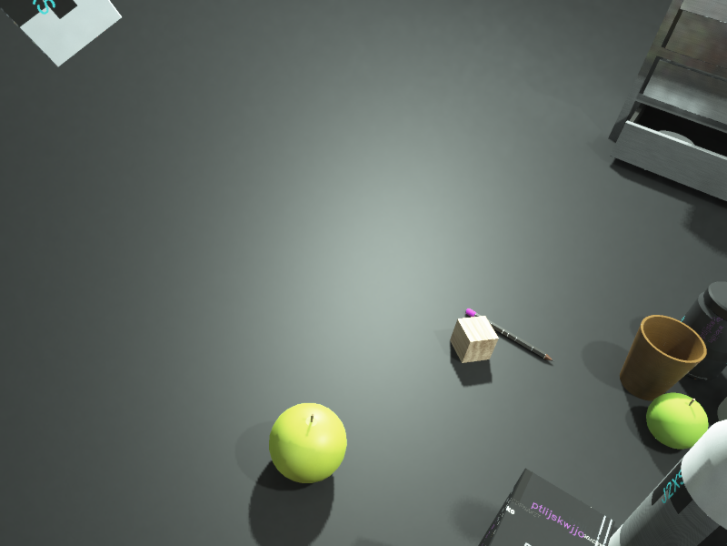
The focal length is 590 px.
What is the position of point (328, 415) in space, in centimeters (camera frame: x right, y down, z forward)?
(-3.3, 13.2, 54.8)

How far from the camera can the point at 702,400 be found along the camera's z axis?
726 millimetres

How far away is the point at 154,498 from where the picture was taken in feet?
1.732

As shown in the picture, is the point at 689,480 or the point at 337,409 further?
the point at 337,409

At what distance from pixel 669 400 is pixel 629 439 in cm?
6.1

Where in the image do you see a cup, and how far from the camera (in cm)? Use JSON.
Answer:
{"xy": [656, 367], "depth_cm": 67.0}

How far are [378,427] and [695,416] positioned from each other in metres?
0.340

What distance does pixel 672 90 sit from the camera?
3.812ft

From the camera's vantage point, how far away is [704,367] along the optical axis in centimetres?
73.1

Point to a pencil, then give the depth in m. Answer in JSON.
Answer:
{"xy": [512, 337], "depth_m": 0.749}

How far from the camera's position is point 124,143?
0.966 m

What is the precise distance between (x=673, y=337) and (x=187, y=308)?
587mm

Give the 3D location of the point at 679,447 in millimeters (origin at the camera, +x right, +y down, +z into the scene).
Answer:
(343, 189, 640)

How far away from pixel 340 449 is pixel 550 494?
0.198 meters

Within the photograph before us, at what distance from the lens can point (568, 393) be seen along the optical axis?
2.298 feet

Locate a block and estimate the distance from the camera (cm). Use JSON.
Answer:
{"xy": [473, 338], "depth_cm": 69.1}

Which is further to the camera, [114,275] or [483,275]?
[483,275]

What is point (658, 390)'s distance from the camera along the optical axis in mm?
695

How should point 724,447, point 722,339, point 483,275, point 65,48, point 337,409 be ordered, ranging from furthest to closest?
point 483,275 > point 722,339 > point 337,409 > point 65,48 > point 724,447

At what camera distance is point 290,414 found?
0.544m
